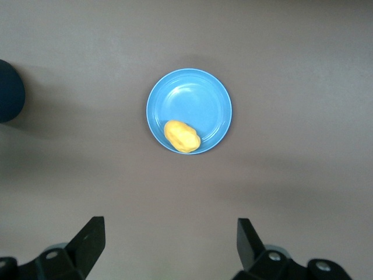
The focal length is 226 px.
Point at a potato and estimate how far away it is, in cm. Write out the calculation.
Location: (182, 137)
Edges: (167, 121), (195, 149)
Span in the image = √((195 - 167)² + (149 - 121)²) = 40 px
Actual span ≈ 8.9 cm
Distance from the camera = focal length · actual span / span in the image = 226 · 8.9 / 40 = 50.3 cm
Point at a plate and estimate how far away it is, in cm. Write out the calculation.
Location: (192, 96)
Edges: (146, 111), (232, 111)
Span in the image = 232 - 146 = 86 px
Actual span ≈ 20.2 cm
Distance from the camera = focal length · actual span / span in the image = 226 · 20.2 / 86 = 53.1 cm
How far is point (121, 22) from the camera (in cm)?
52.2
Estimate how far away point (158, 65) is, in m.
0.535
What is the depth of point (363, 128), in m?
0.533
